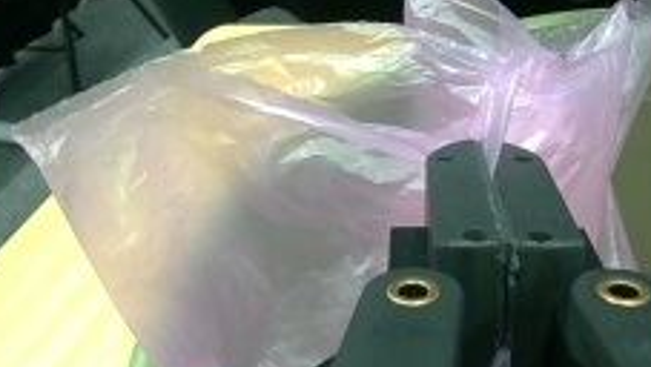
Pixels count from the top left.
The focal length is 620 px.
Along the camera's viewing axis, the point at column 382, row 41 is 7 inches out.
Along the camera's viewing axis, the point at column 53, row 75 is 88 inches out.
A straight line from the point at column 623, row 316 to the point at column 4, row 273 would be 22 inches long.
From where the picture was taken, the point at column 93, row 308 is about 19 inches away.
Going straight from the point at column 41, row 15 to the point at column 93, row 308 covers 82 inches.
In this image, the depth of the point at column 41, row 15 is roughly 90 inches.
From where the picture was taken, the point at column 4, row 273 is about 21 inches away.
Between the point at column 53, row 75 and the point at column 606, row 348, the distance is 93 inches.
